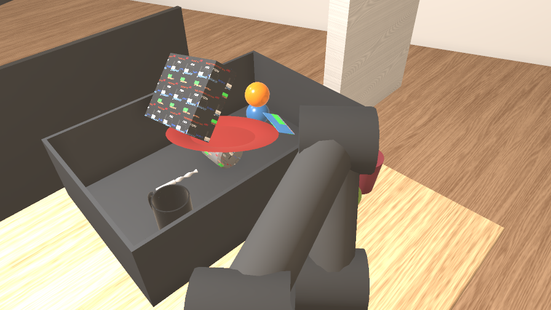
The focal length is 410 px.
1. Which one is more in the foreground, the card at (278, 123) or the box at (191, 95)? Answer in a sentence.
Weighing the card at (278, 123) against the box at (191, 95) for camera distance, the nearer is the box.
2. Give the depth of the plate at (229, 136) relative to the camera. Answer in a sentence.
From the lens, the plate at (229, 136) is about 38.3in away.
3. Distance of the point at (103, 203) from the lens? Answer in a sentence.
The point at (103, 203) appears at a camera distance of 37.7in.
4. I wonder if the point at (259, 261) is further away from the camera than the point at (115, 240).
no
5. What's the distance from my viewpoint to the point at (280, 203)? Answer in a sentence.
Relative to the camera, the point at (280, 203) sits at a depth of 21.3in.
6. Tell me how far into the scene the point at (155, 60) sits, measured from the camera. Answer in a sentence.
The camera sees the point at (155, 60) at a depth of 54.9in.
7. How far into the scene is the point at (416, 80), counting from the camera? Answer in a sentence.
The point at (416, 80) is at a depth of 106.5in.
